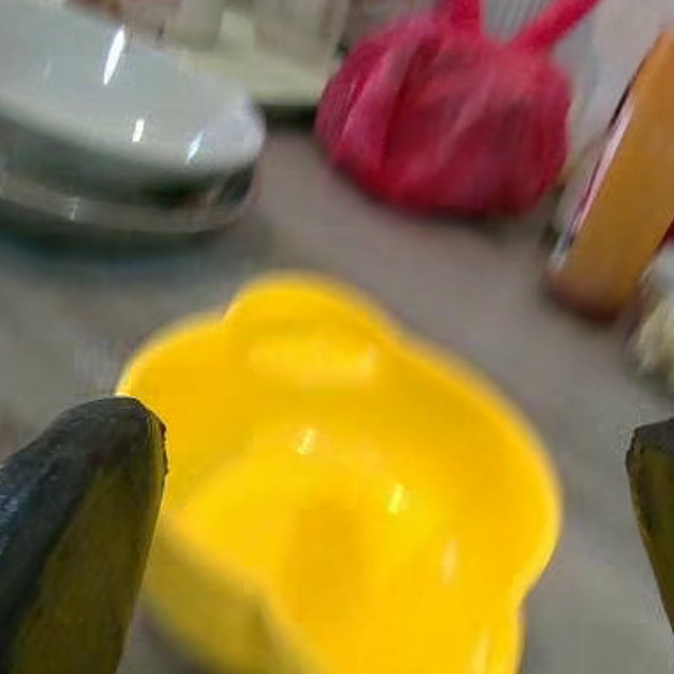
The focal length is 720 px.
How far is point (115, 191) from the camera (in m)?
0.30
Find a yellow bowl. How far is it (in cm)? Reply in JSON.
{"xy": [359, 526], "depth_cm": 21.3}
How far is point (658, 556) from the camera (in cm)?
9.2
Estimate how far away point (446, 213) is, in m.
0.47
